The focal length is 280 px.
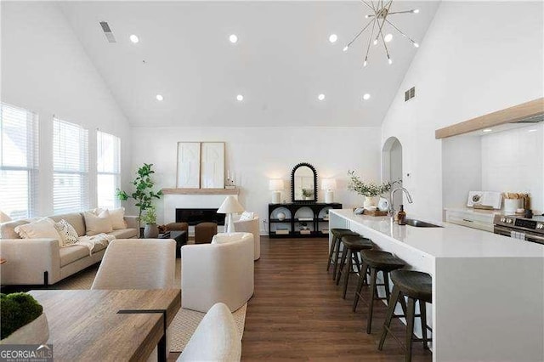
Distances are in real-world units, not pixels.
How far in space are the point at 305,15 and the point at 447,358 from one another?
203 inches

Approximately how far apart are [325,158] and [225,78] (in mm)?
3207

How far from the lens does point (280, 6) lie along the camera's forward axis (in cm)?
483

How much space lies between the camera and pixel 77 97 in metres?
5.34

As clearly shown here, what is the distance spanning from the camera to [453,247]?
77.6 inches

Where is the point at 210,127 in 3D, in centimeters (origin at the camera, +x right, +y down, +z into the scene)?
(-162, -142, 743)

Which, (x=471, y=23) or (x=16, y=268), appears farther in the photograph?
(x=471, y=23)

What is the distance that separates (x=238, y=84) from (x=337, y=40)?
2.23 meters

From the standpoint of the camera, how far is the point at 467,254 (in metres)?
1.80

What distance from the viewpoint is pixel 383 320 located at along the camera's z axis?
2.77 m

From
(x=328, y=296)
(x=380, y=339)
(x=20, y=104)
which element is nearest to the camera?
(x=380, y=339)

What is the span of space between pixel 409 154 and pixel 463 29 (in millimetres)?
2330

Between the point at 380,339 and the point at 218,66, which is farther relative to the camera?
the point at 218,66

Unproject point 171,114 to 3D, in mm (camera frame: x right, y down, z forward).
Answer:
(-2518, -1668, 7055)

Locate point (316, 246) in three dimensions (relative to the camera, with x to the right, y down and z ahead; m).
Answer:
(0.95, 1.41, 6.02)

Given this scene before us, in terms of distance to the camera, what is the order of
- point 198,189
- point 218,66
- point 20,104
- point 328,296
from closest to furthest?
point 328,296, point 20,104, point 218,66, point 198,189

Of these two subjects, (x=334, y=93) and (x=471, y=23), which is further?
(x=334, y=93)

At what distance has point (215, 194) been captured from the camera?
23.6 ft

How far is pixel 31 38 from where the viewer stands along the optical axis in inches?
167

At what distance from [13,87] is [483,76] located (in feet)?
21.3

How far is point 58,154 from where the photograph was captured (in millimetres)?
4859

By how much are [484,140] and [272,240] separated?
459cm

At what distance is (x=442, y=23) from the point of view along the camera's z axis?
4730 millimetres
